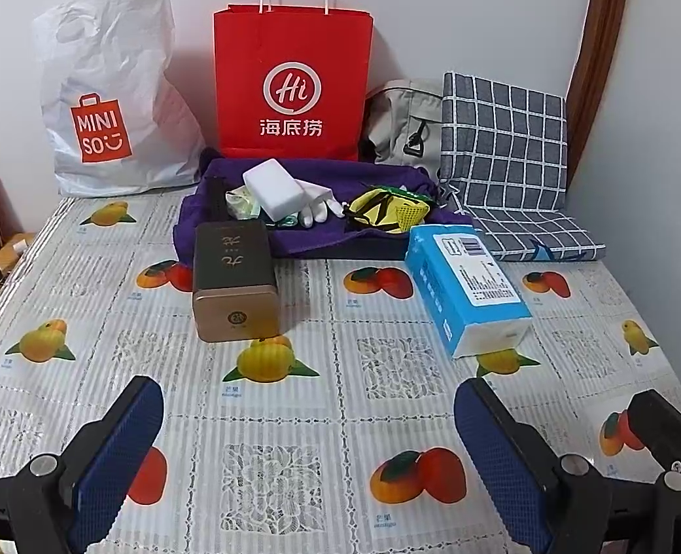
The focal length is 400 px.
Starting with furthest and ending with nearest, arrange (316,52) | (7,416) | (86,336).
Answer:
1. (316,52)
2. (86,336)
3. (7,416)

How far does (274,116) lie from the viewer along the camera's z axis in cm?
58.0

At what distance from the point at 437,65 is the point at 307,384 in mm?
620

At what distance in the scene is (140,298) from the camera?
0.41 metres

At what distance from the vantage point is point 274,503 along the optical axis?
27.4 cm

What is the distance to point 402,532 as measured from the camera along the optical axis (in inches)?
10.48

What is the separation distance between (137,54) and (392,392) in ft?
1.65

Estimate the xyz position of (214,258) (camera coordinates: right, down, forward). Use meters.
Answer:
(-0.124, -0.018, 0.385)

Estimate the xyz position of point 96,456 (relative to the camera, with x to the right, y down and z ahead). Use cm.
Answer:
(-5.1, 3.9, 6.8)

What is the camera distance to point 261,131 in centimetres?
59.5

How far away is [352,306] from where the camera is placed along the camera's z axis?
0.45 m

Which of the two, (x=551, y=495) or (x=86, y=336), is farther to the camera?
(x=86, y=336)

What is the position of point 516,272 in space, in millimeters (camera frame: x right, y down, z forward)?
(246, -6, 525)

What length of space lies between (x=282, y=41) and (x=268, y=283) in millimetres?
369

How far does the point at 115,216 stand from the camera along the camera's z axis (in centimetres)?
51.4

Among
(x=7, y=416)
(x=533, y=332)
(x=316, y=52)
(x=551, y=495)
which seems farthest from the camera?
(x=316, y=52)

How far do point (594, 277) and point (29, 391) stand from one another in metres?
0.76

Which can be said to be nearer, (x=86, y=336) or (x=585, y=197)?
(x=86, y=336)

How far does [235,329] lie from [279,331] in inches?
1.76

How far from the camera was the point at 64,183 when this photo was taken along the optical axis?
1.752 ft

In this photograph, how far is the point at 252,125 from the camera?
585 millimetres

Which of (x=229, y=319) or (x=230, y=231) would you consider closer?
(x=229, y=319)

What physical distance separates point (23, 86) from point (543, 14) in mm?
1035
